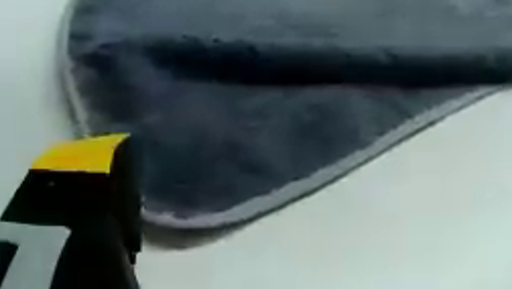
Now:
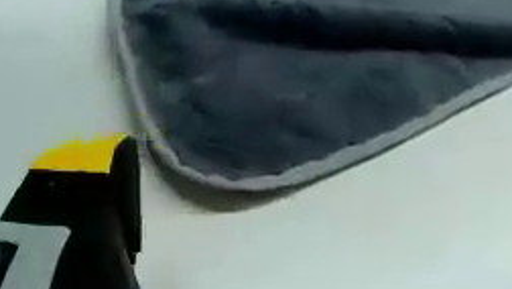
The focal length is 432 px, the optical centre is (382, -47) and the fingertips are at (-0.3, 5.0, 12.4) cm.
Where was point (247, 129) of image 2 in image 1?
[195, 168]
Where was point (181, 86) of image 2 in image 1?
[130, 126]
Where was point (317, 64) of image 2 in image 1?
[260, 100]
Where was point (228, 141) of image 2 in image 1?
[177, 180]
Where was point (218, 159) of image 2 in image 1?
[167, 198]
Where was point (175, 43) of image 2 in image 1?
[123, 83]
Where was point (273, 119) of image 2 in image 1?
[220, 156]
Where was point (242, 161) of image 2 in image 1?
[193, 199]
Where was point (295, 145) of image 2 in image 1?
[242, 182]
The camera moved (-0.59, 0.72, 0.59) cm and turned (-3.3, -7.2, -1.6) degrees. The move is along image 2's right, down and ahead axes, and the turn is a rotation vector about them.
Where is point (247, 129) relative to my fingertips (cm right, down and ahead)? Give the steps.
In image 1: (195, 168)
Lens distortion: too large to triangulate
Depth ~ 18.5 cm
Right of the camera ~ -6.4 cm
Down from the camera ~ 8.3 cm
Offset = (right, down, depth) - fingertips = (-6.4, 8.3, 18.5) - (-0.3, 5.0, 12.4) = (-6.1, 3.3, 6.1) cm
Between the fingers? no
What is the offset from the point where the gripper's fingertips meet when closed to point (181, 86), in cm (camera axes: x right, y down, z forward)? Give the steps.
In image 1: (130, 126)
Lens distortion: too large to triangulate
Depth ~ 19.9 cm
Right of the camera ~ -10.4 cm
Down from the camera ~ 6.9 cm
Offset = (right, down, depth) - fingertips = (-10.4, 6.9, 19.9) - (-0.3, 5.0, 12.4) = (-10.1, 1.9, 7.5) cm
Between the fingers? no
